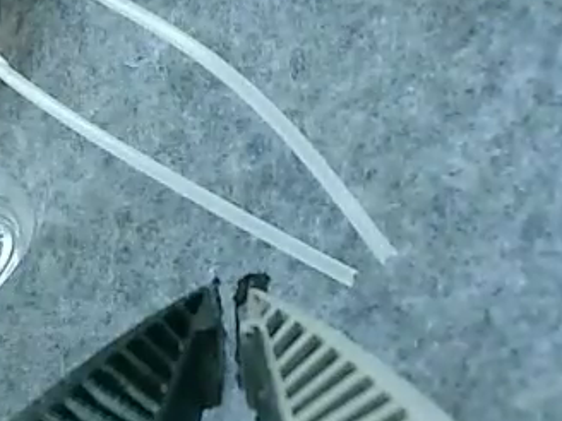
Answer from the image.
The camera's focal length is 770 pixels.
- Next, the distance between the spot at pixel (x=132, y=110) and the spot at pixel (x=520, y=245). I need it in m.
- 0.076 m.
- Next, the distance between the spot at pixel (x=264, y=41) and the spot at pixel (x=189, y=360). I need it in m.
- 0.059 m.
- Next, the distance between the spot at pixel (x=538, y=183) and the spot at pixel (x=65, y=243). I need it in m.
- 0.091 m.
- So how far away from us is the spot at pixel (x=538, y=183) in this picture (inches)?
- 4.8 in.
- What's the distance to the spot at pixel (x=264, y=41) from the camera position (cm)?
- 13.8 cm.
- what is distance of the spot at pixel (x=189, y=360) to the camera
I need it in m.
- 0.112 m.
